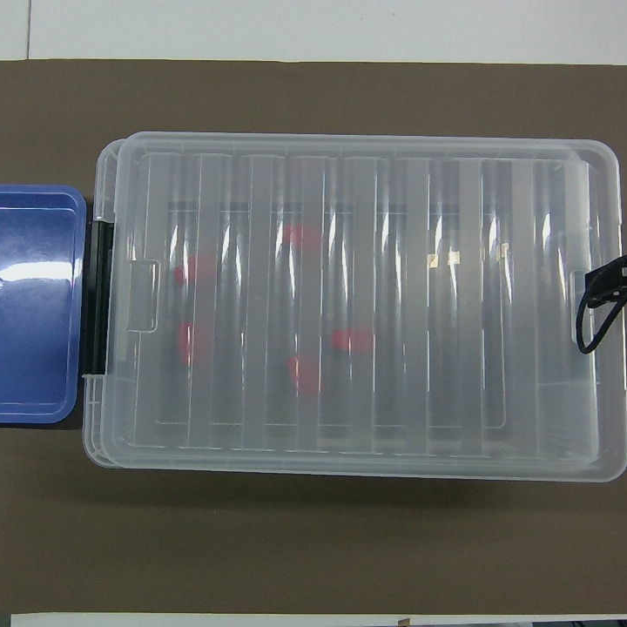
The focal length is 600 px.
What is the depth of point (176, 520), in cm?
82.4
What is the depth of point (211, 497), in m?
0.831
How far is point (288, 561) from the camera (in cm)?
81.8
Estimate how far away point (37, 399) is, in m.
0.839
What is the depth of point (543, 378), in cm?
66.9
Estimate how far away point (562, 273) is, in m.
0.678
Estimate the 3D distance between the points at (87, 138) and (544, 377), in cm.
70.7
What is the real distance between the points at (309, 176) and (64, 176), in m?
0.397
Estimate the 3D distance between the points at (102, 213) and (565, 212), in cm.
54.2
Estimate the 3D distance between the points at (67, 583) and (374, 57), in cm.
87.6
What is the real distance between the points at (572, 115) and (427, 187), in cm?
36.2
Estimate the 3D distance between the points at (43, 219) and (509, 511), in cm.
78.3
